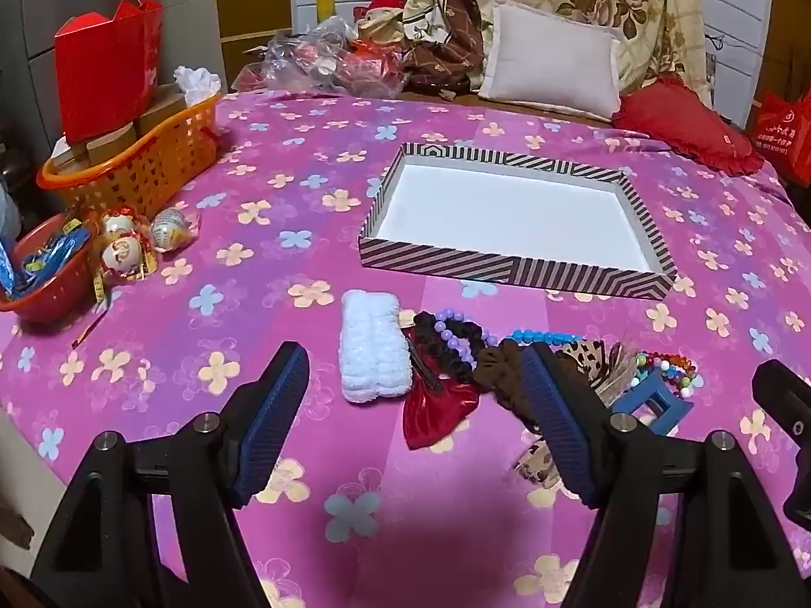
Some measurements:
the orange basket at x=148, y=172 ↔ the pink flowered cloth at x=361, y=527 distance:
488mm
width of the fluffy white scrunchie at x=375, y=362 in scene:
47mm
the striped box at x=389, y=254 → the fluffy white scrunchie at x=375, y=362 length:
134mm
